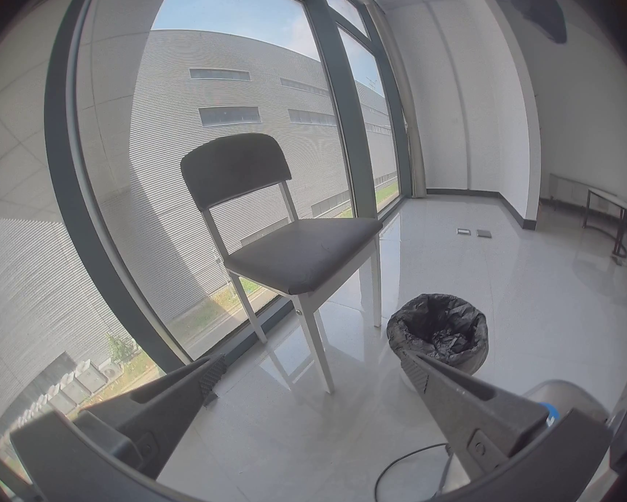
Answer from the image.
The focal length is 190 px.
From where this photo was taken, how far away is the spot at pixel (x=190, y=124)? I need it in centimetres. I'd estimate 54.8 cm.
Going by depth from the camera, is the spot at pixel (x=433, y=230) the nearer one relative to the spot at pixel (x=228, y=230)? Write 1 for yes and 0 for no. 0
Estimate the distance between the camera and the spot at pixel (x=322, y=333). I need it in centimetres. 75.8 cm, roughly.
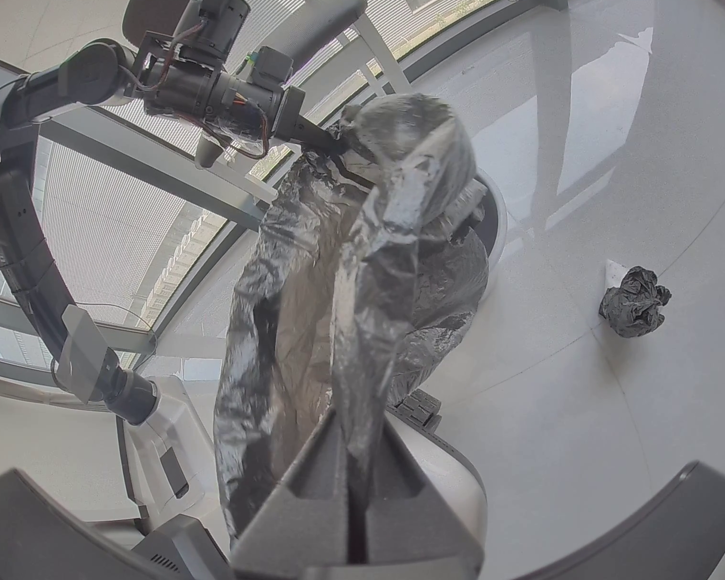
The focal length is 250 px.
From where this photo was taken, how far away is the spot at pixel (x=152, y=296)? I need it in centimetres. I'd estimate 116.4 cm.
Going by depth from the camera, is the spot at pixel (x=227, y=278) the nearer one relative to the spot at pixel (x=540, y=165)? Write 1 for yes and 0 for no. 0
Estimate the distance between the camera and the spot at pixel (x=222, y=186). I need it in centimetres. 79.2 cm, roughly.
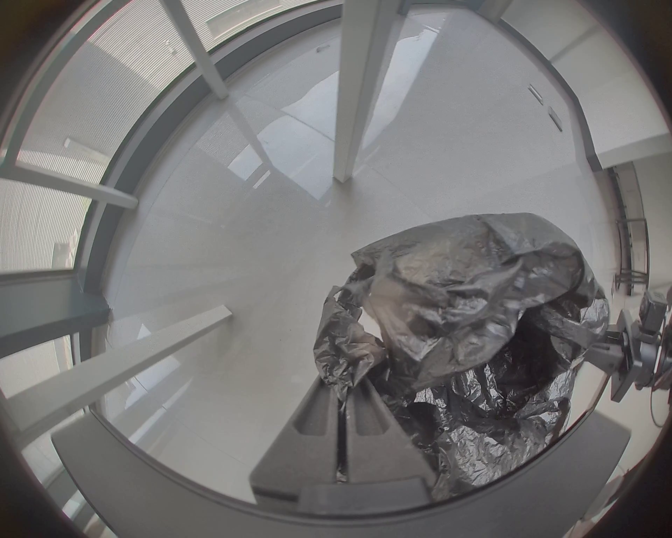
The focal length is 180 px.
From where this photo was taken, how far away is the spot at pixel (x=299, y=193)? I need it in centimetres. I'd estimate 30.7 cm.
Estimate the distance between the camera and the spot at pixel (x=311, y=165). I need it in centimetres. 30.6 cm, roughly.
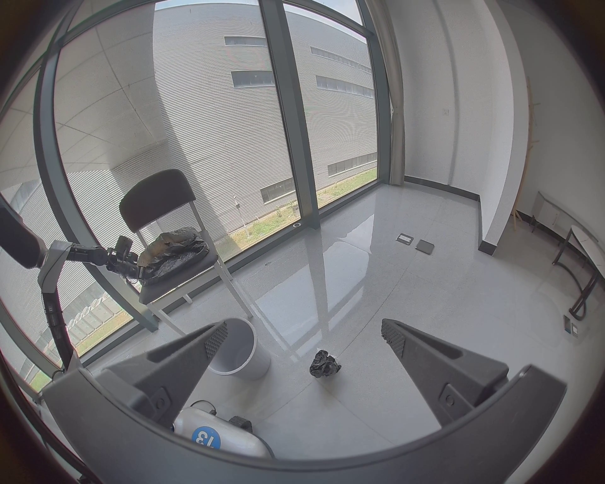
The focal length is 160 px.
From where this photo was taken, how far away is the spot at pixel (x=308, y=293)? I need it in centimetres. I'd estimate 92.6 cm.
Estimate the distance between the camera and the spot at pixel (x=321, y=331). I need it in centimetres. 72.6 cm, roughly.
